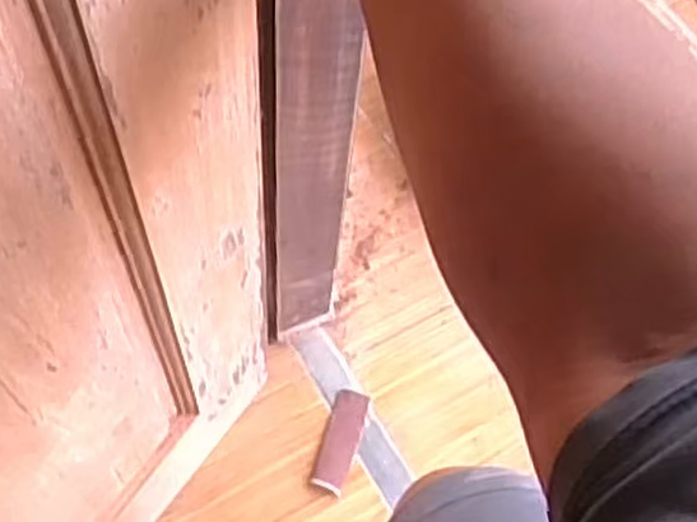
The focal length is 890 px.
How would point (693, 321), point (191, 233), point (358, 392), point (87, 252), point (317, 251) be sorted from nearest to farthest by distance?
1. point (693, 321)
2. point (87, 252)
3. point (191, 233)
4. point (317, 251)
5. point (358, 392)

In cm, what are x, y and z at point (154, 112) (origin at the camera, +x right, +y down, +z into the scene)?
(-8.6, -6.6, 38.6)

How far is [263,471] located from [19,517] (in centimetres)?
33.2

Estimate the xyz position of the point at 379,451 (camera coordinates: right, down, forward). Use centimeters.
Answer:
(2.8, 18.2, 86.2)

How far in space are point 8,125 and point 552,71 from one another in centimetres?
18.3

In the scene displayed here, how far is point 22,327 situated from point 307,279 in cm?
43.1

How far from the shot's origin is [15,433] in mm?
456

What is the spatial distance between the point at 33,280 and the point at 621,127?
253 mm

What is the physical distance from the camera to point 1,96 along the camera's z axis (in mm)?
292

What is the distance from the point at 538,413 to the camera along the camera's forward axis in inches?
10.61

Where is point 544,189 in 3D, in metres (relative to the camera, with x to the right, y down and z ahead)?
(0.055, -0.021, 0.262)

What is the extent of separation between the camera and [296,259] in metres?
0.764

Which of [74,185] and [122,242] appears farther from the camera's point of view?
[122,242]

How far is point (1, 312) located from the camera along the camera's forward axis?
1.230 feet

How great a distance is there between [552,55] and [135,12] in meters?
0.154

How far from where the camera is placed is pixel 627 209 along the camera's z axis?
0.823ft

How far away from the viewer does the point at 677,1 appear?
46.43 inches

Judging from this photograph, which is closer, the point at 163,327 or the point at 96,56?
the point at 96,56

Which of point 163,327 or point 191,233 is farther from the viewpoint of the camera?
point 163,327

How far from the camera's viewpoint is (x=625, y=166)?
0.252 m

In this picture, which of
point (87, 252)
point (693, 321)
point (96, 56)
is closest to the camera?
point (693, 321)

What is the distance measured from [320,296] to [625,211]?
62.1 cm

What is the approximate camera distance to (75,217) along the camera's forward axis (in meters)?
0.385
